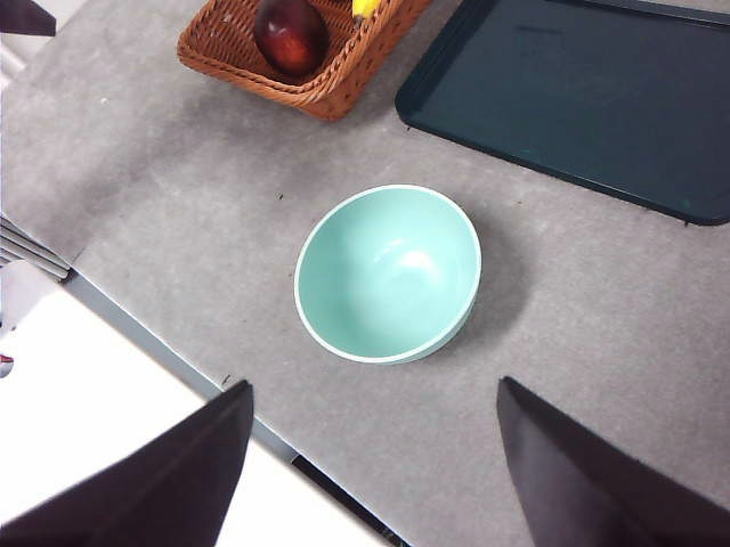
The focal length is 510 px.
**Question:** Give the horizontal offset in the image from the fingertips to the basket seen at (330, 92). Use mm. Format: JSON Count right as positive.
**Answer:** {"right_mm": -34}

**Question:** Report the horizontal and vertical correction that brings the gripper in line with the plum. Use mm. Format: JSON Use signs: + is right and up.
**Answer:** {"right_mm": -70, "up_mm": 101}

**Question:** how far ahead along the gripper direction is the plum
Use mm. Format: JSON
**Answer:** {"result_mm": 377}

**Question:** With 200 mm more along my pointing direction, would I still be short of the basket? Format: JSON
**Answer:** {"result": true}

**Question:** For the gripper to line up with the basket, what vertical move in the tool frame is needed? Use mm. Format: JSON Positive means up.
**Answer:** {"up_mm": 58}

